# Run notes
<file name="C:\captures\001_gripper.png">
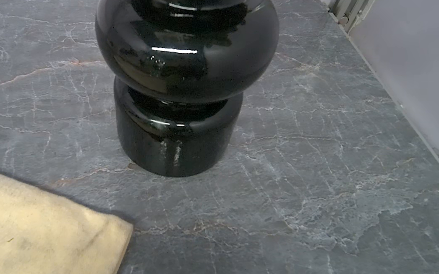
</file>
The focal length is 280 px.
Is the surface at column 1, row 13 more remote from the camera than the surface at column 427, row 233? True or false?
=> True
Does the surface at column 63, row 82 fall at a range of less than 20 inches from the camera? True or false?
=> True
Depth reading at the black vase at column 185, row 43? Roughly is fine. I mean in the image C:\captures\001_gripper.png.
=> 5 inches
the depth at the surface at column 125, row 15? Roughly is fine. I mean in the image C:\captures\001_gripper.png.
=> 5 inches
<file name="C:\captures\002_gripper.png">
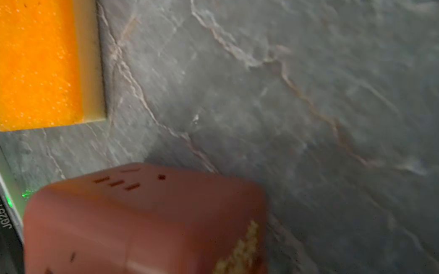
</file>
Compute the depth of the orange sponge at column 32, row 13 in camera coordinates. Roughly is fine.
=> 4 inches
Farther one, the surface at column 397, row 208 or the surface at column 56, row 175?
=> The surface at column 56, row 175
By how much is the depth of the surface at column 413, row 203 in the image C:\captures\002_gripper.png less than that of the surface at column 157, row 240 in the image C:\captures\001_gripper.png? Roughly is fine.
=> 3 inches
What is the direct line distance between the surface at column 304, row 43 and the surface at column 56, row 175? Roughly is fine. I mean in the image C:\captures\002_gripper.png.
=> 5 inches
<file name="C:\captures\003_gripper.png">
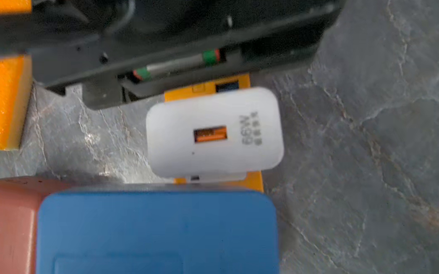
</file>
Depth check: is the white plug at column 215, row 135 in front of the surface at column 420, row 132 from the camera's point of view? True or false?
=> True
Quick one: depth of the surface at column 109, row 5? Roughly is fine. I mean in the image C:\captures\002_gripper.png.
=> 5 inches
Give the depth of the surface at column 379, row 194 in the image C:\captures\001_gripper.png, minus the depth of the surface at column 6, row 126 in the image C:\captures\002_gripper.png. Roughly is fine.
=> 4 inches
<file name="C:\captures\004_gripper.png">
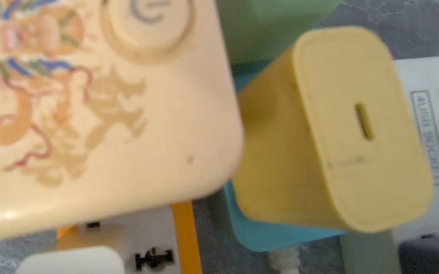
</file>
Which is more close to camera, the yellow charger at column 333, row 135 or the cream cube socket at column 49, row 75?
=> The cream cube socket
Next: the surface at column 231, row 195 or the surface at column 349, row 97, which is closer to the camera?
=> The surface at column 349, row 97
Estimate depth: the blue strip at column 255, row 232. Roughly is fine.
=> 4 inches
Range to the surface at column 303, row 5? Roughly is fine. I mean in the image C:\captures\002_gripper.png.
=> 4 inches
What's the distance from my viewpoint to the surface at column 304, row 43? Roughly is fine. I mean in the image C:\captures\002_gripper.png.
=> 4 inches
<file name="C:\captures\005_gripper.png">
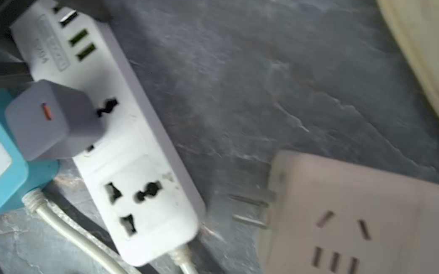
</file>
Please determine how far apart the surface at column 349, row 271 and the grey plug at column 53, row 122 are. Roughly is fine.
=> 5 inches
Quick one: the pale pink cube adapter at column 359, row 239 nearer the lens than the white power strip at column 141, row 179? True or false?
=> True
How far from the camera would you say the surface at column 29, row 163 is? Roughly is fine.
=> 6 inches
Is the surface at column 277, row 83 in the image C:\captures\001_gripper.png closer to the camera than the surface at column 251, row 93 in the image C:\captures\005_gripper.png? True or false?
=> False
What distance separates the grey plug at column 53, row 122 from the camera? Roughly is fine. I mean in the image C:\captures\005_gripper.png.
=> 4 inches
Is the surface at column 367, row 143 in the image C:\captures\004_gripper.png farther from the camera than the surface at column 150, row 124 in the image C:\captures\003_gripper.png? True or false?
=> False
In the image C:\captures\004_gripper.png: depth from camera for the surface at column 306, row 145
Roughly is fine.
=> 3 inches
